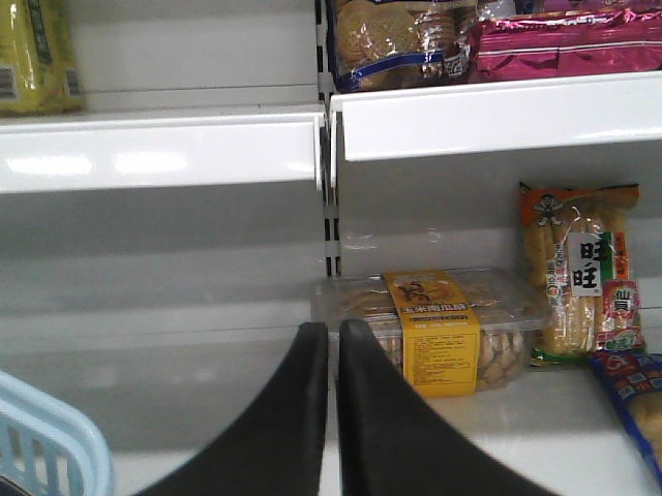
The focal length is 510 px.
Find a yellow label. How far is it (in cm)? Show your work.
Position in the image: (440, 324)
Endpoints: (403, 338), (479, 323)
Span in pixels = √((479 − 403)² + (338 − 323)²) = 77 px
Physical span ≈ 7.3 cm
Distance from the camera = focal length × physical span ÷ span in pixels = 510 × 7.3 ÷ 77 = 48.4 cm
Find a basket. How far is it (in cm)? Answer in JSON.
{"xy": [54, 450], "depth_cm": 28.3}
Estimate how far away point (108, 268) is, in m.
0.643
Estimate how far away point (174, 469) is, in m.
0.453
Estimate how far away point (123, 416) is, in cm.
53.1
